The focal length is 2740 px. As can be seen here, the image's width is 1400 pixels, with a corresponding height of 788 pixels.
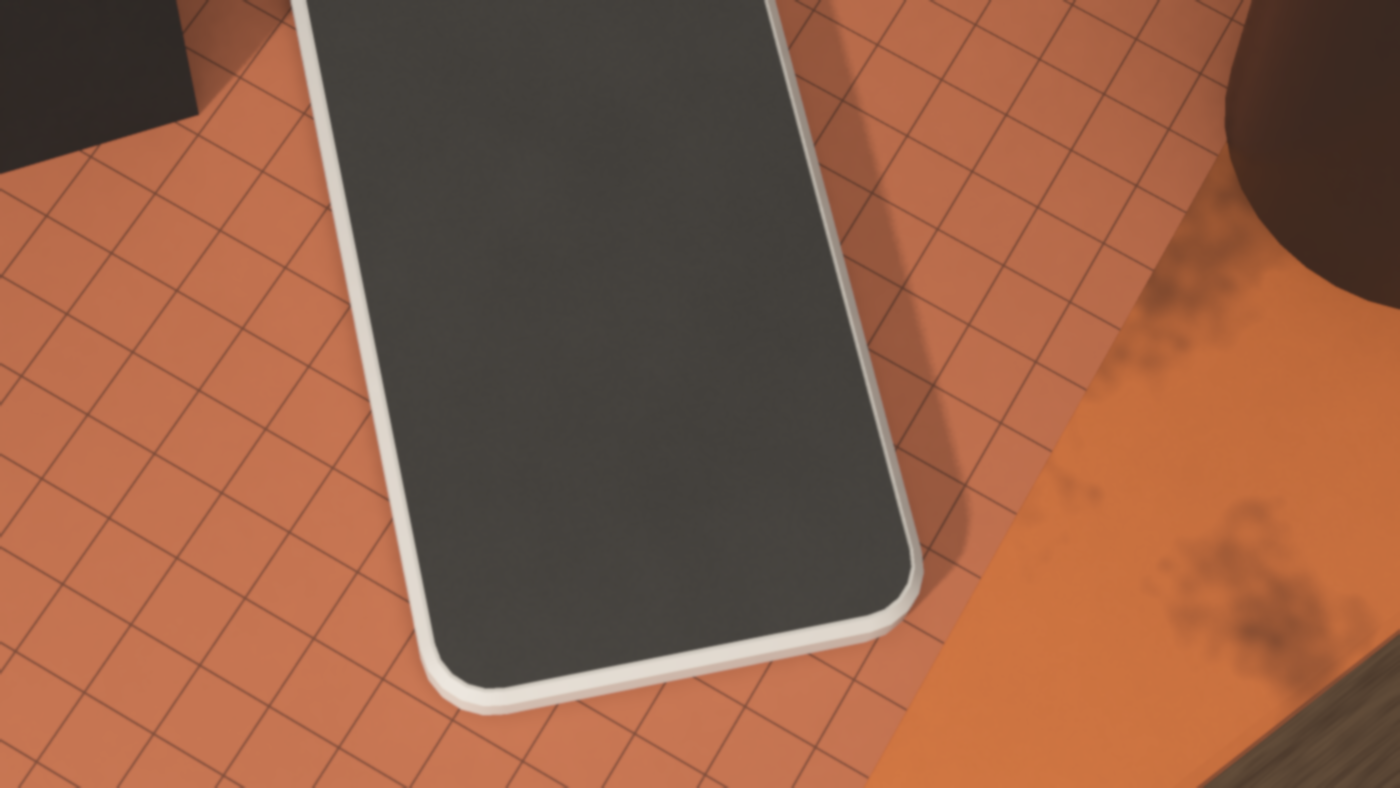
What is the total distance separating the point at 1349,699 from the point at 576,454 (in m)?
0.793

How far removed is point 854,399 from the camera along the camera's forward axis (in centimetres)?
39.6

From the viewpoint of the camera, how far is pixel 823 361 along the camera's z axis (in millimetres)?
398

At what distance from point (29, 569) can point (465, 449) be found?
64 millimetres

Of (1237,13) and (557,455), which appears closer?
(557,455)

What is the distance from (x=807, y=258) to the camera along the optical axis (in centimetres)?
40.4

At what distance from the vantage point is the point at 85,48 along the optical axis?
0.383 m

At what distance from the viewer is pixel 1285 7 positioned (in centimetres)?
37.7

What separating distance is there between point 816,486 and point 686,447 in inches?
0.76

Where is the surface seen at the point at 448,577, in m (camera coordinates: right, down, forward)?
(-0.035, 0.026, 0.382)

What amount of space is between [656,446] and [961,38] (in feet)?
0.286

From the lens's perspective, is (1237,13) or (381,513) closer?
(381,513)

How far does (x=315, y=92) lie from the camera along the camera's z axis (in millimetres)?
408

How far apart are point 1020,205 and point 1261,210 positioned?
3.7 centimetres

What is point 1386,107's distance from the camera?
362mm

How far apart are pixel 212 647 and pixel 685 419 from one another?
0.243 ft

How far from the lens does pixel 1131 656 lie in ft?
1.295

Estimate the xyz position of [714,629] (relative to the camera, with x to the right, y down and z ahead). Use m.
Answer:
(0.002, 0.033, 0.382)

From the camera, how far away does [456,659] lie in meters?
0.378

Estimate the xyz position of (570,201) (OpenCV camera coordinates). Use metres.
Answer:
(-0.019, -0.028, 0.404)
